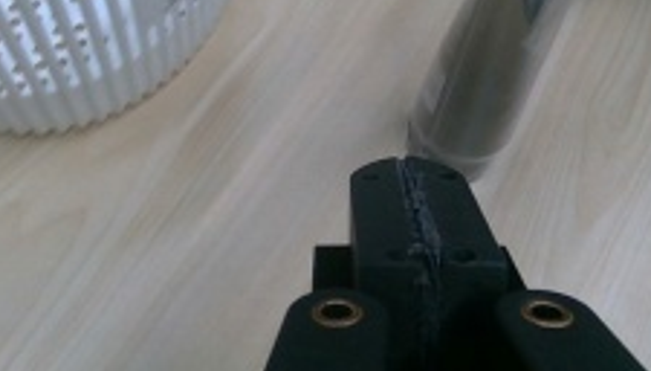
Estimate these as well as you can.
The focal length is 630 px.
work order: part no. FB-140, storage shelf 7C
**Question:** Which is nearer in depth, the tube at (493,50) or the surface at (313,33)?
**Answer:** tube at (493,50)

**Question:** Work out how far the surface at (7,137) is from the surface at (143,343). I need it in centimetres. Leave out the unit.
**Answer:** 9.9

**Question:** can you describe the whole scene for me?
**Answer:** a black gripper with its jaws closed reaches in from the bottom over a light wood-grain surface. a clear, greyish cylindrical container lies just past its tip, and part of a white ribbed basket shows in the top left corner.

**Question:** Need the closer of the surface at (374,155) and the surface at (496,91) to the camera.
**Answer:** surface at (496,91)

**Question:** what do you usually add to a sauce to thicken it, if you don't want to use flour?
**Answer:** cornstarch mixed with cold water

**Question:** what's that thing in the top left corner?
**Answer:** it's part of a white basket with ribbed sides and small holes.

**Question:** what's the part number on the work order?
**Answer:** FB-140

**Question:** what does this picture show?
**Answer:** it shows a dark gripper above a pale wooden-looking surface, with a see-through cylinder and a white basket partly in view.

